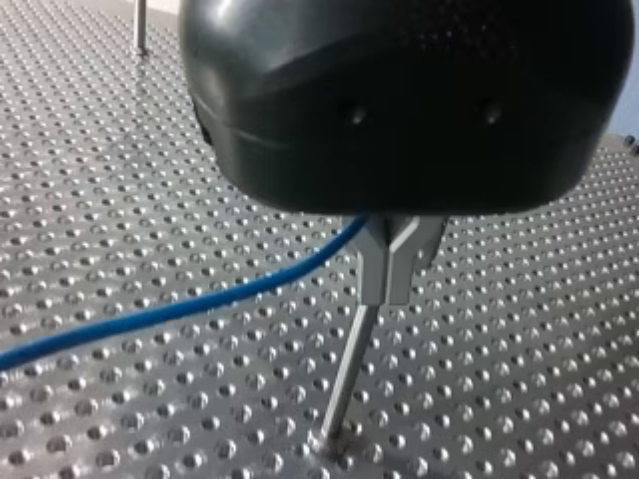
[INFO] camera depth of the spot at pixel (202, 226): 384 mm
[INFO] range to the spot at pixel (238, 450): 249 mm
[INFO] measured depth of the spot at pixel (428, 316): 349 mm
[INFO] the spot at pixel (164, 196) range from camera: 404 mm
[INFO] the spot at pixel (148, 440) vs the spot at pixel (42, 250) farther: The spot at pixel (42, 250)
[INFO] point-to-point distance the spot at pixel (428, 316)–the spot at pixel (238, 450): 145 mm
